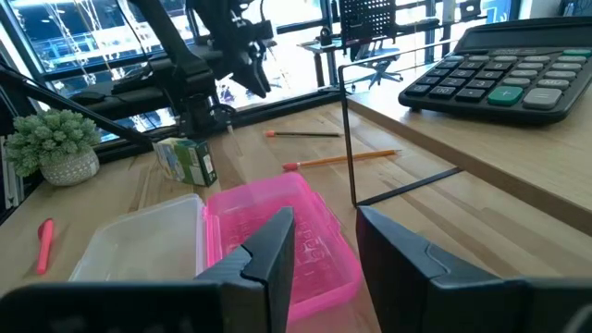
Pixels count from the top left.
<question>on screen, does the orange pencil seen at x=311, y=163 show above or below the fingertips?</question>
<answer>above</answer>
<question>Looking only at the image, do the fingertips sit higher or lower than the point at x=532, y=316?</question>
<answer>higher</answer>
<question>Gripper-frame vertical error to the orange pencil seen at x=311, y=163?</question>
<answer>11.4 centimeters down</answer>
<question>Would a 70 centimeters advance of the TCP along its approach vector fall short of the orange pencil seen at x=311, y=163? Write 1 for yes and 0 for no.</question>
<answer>0</answer>
